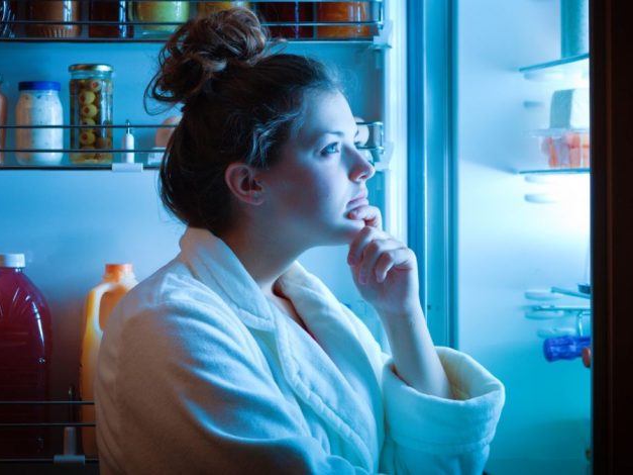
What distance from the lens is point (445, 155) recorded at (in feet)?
5.76

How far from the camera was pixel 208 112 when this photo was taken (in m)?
1.25

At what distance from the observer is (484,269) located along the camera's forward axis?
1.77 metres

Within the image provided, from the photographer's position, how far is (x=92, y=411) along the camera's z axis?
1.75 metres

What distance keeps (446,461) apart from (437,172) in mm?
672

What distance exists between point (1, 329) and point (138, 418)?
0.83m

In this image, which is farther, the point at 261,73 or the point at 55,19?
the point at 55,19

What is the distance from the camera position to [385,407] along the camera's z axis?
54.0 inches

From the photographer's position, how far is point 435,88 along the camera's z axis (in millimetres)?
1759

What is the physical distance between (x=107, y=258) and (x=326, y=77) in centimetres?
83

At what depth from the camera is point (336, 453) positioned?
1.24 m

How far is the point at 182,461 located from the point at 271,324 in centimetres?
26

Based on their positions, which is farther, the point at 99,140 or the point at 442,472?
the point at 99,140

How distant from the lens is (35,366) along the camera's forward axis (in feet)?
5.87

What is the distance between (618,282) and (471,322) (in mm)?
955

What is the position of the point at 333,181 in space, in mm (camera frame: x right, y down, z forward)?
(25, -81, 1227)

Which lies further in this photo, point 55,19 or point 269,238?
point 55,19

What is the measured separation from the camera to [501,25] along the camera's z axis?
1736 millimetres

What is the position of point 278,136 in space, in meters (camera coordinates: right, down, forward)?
(-0.06, -0.15, 1.24)

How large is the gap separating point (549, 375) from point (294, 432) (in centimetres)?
90

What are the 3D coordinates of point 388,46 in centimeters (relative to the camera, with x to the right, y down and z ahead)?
(15, -39, 174)
